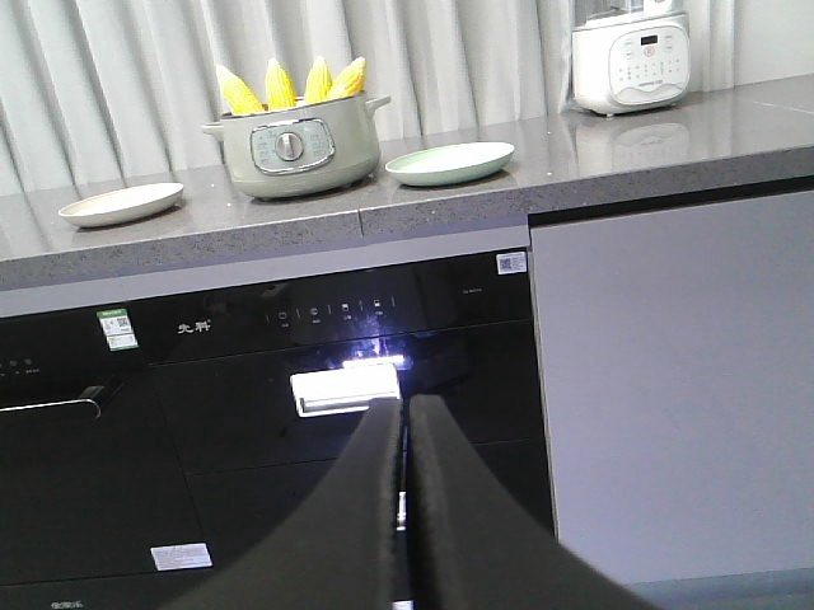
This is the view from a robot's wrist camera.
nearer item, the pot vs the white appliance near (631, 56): the pot
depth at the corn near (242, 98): 1.021 meters
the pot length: 0.241 meters
